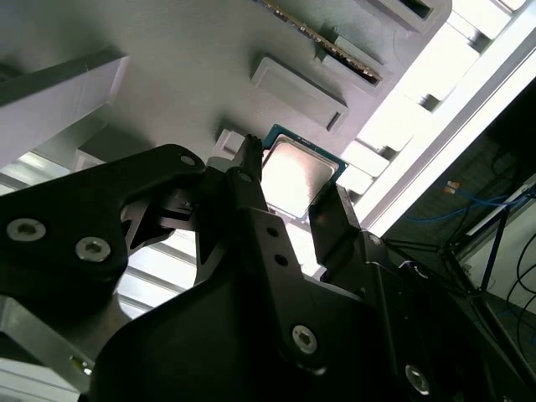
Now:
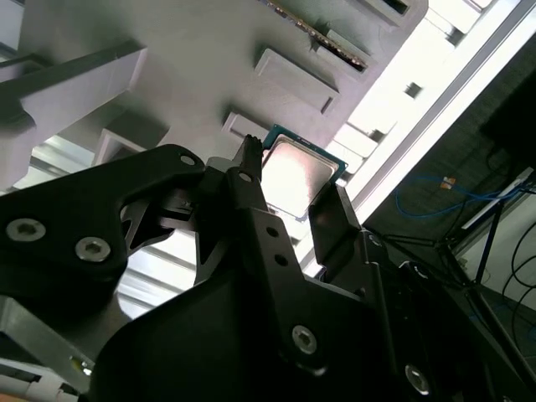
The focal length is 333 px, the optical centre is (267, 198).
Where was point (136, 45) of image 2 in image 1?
[115, 53]
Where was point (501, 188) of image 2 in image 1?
[507, 192]
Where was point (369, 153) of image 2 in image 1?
[380, 172]
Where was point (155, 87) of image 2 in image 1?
[138, 100]
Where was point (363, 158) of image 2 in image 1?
[373, 178]
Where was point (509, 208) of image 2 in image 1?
[515, 213]
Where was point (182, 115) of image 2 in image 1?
[170, 130]
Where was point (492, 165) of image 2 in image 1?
[497, 169]
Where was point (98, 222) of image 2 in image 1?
on the gripper
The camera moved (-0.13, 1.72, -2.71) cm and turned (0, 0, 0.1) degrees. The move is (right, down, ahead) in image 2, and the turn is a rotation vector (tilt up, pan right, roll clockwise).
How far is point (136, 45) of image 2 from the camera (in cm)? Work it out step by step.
In image 1: (115, 53)
Lens distortion: small
Without the rotation = (115, 53) rotated by (0, 0, -0.1) degrees = (115, 53)
Disparity in x = 115 - 136 = -21 px
Pixels from centre = 115 - 267 = -152 px
Depth = (focal length * move right - pixels from centre * move ahead) / disparity = (333 * (-0.13) - (-152) * (-2.71)) / (-21) = (-43.29 - 411.92) / (-21) = -455.21 / (-21) = 21.7 cm
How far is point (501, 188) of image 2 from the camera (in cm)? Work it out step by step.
In image 1: (507, 192)
Lens distortion: small
Without the rotation = (507, 192) rotated by (0, 0, -0.1) degrees = (507, 192)
Disparity in x = 507 - 501 = 6 px, too small to triangulate
Depth by eye ≈ 121.0 cm
